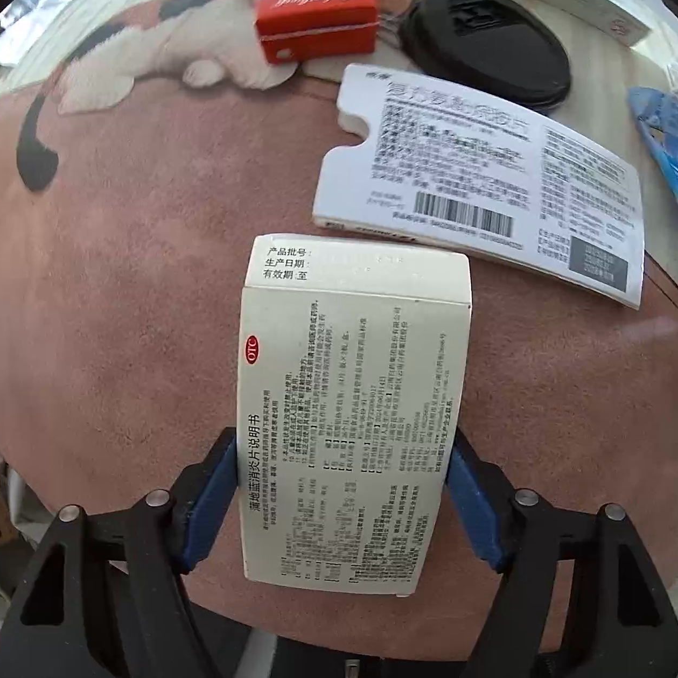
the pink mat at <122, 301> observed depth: 15.8 cm.
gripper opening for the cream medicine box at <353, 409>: 7.1 cm.
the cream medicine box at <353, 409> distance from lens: 9.7 cm.
